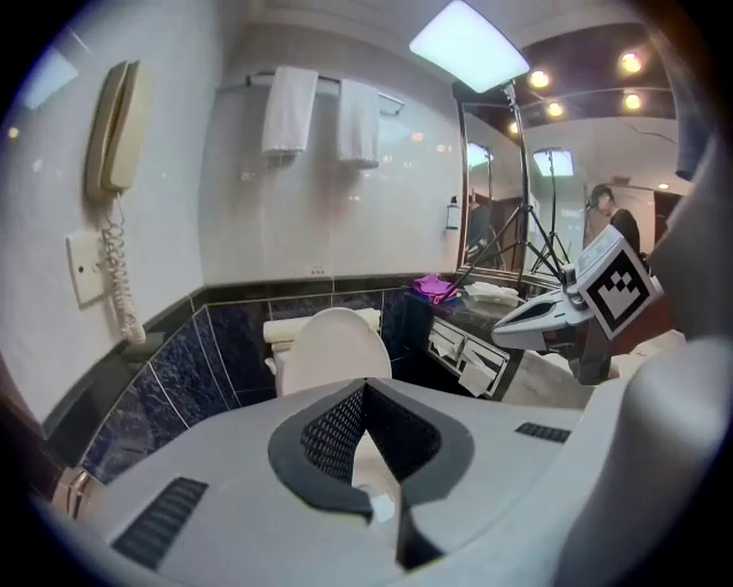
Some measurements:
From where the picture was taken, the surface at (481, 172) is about 83.8 centimeters away.
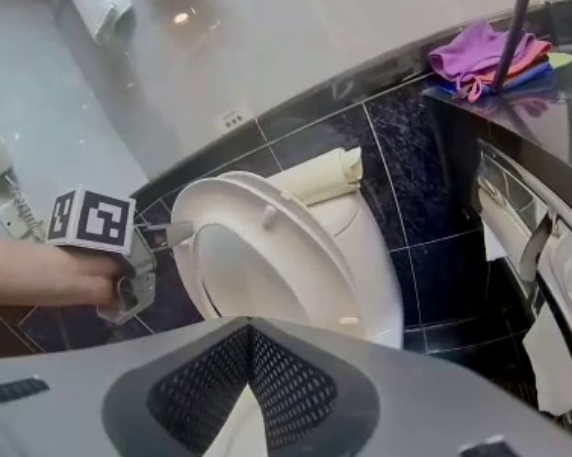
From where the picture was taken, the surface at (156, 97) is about 49.1 centimeters away.
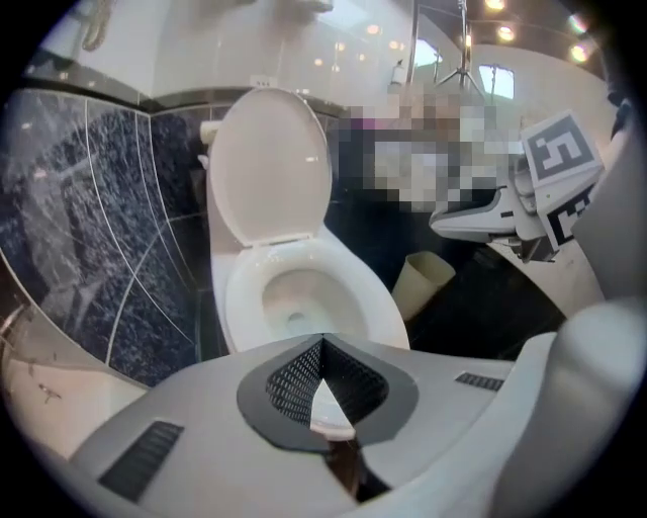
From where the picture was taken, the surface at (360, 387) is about 6.4 centimeters away.
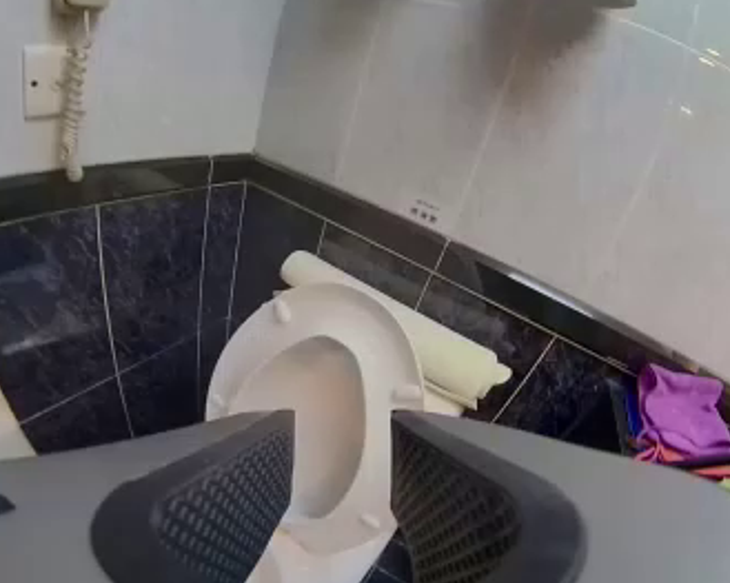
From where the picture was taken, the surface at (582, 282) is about 46.8 centimeters away.
